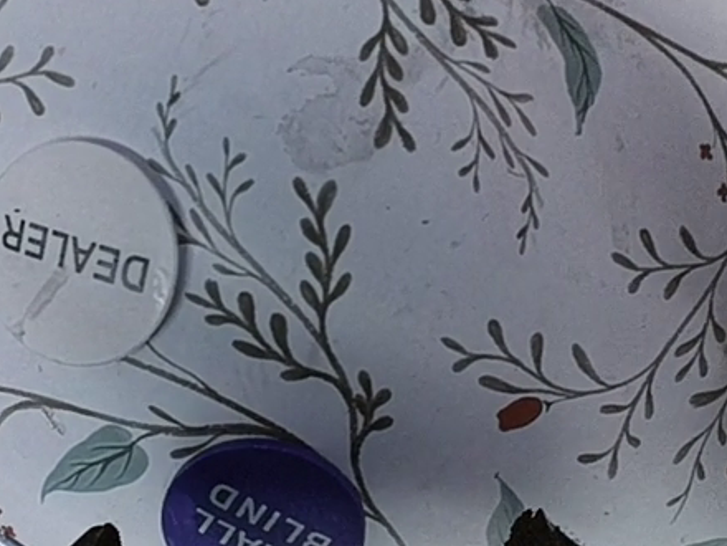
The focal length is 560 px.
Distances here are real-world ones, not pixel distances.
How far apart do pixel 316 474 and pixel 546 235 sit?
0.069 metres

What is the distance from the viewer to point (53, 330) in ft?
0.344

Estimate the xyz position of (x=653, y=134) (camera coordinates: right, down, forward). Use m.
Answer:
(0.064, -0.029, 0.109)

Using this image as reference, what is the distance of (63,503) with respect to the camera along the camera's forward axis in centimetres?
11.6

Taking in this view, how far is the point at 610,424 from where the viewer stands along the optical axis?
120 millimetres

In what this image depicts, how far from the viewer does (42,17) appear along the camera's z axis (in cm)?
9.7

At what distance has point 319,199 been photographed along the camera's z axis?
0.354ft

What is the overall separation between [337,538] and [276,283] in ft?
0.194

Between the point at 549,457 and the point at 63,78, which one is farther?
the point at 549,457

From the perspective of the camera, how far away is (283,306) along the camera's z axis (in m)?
0.111

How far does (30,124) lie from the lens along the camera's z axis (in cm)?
10.1

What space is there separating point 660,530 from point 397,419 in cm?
8.3

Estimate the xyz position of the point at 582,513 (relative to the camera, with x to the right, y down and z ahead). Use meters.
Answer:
(0.055, 0.059, 0.124)

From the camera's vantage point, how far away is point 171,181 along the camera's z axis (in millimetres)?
106

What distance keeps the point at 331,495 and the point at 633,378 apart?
0.239 feet

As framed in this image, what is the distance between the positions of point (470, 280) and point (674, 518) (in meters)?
0.091

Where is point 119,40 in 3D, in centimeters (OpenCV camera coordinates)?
(-4.9, -4.7, 10.0)

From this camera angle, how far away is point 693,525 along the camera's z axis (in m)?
0.128
